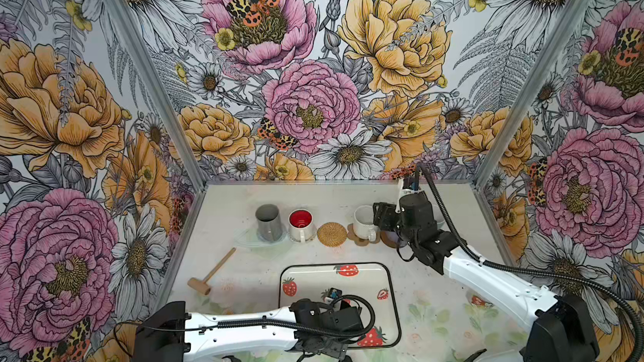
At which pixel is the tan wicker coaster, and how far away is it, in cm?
(332, 234), 107.1 cm
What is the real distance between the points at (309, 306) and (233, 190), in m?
0.827
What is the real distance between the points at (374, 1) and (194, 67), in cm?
57.5
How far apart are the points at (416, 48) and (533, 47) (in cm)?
35.3
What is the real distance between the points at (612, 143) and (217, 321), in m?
0.946
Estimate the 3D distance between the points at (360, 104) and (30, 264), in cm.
94.4
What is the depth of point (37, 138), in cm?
57.2
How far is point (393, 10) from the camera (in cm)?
81.5
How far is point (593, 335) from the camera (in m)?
0.448
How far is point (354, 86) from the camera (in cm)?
97.3
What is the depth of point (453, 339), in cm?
83.8
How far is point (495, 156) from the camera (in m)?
1.165
